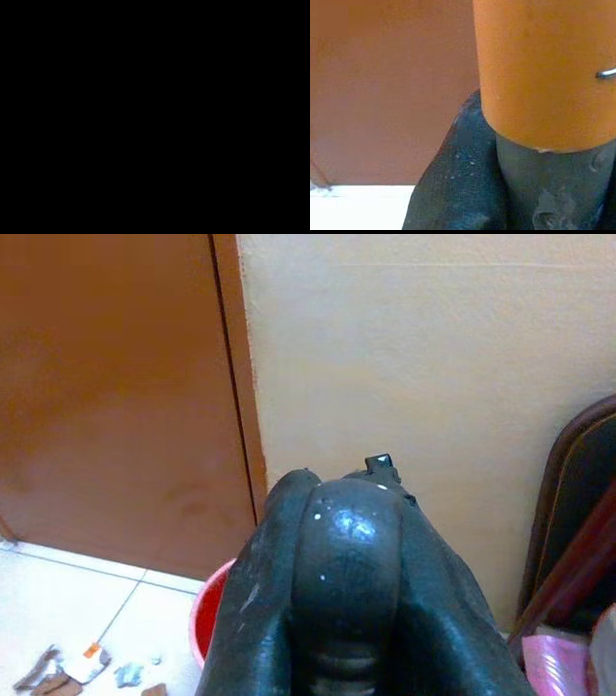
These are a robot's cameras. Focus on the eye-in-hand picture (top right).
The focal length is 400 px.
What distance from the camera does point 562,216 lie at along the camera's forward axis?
0.219 feet

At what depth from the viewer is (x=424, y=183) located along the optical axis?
6.7 centimetres

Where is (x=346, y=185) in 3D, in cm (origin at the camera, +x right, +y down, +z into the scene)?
(-30.5, 18.6, 109.9)

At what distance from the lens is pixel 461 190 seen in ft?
0.20

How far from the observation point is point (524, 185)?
6.5 cm

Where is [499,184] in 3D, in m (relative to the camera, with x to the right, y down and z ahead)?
(0.006, 0.011, 0.066)

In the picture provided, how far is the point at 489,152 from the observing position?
0.222 ft

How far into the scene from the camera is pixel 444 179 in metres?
0.07

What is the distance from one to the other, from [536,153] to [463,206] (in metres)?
0.01

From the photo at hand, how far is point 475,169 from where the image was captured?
65 mm

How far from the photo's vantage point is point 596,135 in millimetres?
56

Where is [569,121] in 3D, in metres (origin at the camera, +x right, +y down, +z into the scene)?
(0.015, 0.001, 0.055)

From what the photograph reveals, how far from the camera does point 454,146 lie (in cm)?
6.9
